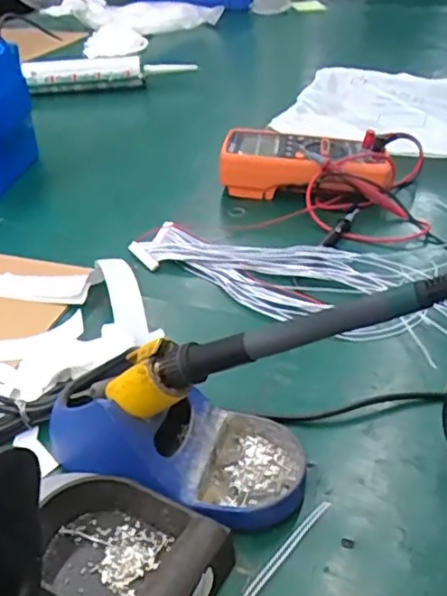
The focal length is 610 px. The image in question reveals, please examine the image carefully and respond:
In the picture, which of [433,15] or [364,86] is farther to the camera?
[433,15]

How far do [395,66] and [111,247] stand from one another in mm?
756

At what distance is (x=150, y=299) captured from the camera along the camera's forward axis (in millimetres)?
528

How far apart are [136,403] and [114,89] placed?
0.768 meters

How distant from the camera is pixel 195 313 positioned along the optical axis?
0.515m

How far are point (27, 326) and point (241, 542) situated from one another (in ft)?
0.852

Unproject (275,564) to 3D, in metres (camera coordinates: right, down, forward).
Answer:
(0.028, 0.145, 0.325)

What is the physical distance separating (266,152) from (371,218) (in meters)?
0.133

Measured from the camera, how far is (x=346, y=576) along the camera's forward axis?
319 millimetres

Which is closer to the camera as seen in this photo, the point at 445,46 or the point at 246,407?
the point at 246,407

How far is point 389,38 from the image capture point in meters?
1.282

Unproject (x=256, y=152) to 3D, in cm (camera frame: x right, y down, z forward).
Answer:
(3.5, -15.6, 65.9)

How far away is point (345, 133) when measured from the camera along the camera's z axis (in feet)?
2.634

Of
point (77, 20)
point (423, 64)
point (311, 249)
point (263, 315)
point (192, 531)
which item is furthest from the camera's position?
point (77, 20)

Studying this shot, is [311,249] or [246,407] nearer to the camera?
[246,407]

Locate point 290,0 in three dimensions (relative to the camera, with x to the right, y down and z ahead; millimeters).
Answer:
(146, -654, 1363)

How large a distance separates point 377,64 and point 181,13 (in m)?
0.429

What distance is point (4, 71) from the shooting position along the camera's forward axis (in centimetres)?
67.6

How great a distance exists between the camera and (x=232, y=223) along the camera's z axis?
2.103 feet

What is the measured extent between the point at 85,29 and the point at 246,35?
343mm

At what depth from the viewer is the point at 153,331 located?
0.482 m

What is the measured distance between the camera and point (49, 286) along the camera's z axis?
52.5 centimetres

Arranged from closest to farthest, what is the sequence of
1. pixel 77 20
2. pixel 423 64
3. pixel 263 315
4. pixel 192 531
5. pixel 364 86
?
pixel 192 531
pixel 263 315
pixel 364 86
pixel 423 64
pixel 77 20
